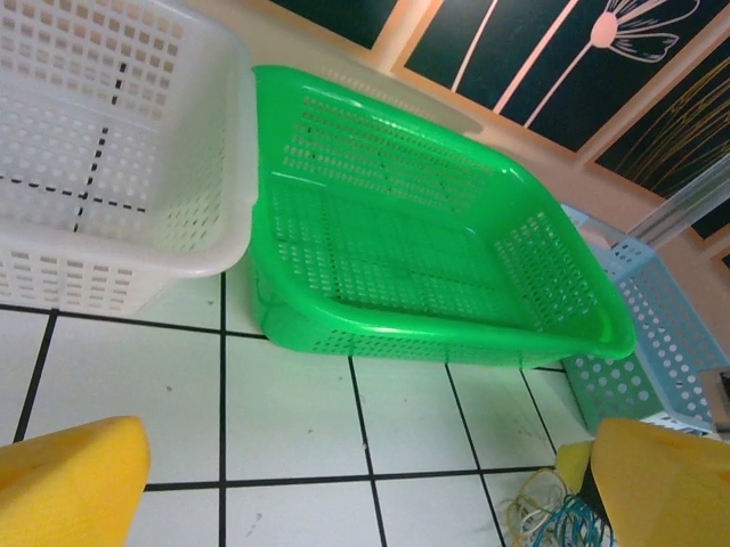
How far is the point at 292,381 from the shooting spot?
0.316 m

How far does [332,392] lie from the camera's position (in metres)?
0.327

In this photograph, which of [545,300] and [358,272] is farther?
[545,300]

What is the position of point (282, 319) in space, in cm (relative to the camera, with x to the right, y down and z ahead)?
(-5.3, 2.9, 29.6)

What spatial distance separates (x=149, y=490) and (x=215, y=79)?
28.7 cm

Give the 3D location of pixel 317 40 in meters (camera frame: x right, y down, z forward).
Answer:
(-0.046, -0.242, 0.461)

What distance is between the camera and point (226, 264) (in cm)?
21.6

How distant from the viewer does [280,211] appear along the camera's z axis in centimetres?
41.2

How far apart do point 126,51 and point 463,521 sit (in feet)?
1.450

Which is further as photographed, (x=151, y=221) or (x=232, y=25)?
(x=232, y=25)

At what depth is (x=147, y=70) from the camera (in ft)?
1.198

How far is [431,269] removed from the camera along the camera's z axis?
1.558 feet

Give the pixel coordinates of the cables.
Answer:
(559, 513)

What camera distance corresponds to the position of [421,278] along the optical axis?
459 mm

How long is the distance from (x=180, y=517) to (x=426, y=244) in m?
0.351

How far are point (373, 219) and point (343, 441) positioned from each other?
0.245 meters

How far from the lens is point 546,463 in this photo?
39.2cm

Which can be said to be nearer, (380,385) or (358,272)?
(380,385)
